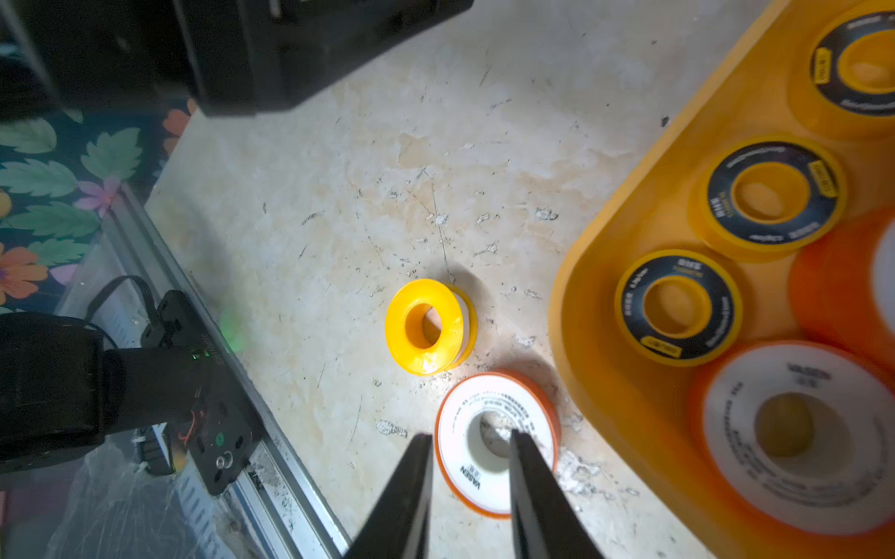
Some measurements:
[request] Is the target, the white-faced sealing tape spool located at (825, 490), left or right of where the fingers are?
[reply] right
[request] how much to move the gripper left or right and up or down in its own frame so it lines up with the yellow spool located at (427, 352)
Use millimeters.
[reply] left by 20 mm / down by 40 mm
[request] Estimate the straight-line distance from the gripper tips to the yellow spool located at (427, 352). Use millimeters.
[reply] 102 mm
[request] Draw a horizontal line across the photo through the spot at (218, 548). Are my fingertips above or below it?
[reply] above
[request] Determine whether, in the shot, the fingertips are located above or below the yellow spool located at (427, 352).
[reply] below
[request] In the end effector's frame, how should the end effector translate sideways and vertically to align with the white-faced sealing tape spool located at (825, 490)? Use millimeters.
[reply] right by 137 mm / down by 33 mm
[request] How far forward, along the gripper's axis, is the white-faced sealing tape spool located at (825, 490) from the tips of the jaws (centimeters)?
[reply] 0.9 cm
